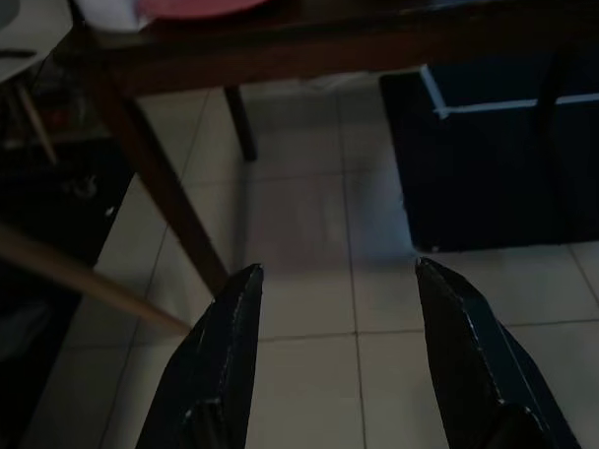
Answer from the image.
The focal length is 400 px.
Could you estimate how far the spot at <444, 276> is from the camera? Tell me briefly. Relative to the camera, the spot at <444, 276> sits at a depth of 93mm.
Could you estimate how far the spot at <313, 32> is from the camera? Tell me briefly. Relative to the camera, the spot at <313, 32> sits at a depth of 431mm.
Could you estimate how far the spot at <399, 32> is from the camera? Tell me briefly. Relative to the camera, the spot at <399, 32> sits at a depth of 427mm.
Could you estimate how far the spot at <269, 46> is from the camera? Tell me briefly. Relative to the camera, the spot at <269, 46> sits at a depth of 446mm.
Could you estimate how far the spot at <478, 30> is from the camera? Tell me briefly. Relative to the camera, the spot at <478, 30> sits at a depth of 423mm.
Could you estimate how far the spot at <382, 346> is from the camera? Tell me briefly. Relative to the camera, the spot at <382, 346> sits at a depth of 867mm.
